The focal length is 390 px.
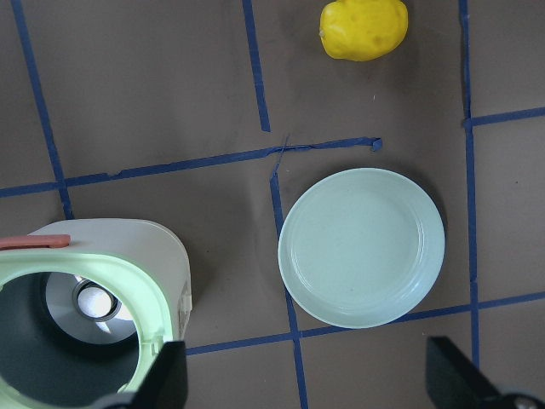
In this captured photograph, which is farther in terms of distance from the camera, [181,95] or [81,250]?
[181,95]

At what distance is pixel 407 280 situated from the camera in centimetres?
48.9

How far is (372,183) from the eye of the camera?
0.457m

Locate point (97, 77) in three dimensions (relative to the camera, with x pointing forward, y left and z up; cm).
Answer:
(43.1, 19.8, 13.7)

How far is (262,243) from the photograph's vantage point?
48.2cm

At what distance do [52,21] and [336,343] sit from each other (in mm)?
503

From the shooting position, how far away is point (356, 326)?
0.485m

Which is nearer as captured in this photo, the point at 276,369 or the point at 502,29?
the point at 502,29

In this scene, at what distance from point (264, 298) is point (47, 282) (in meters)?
0.245

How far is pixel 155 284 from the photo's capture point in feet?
1.049

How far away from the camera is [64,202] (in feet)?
1.506

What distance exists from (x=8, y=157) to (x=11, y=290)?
16.3 centimetres

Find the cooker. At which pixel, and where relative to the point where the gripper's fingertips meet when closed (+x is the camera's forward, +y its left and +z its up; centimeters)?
[84,307], offset (26.0, 21.7, -5.2)

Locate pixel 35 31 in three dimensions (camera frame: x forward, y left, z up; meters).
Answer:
(0.417, 0.259, 0.182)

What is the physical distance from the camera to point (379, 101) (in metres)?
0.452

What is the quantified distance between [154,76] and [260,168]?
0.155m

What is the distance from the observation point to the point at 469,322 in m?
0.519

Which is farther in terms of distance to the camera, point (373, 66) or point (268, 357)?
point (268, 357)
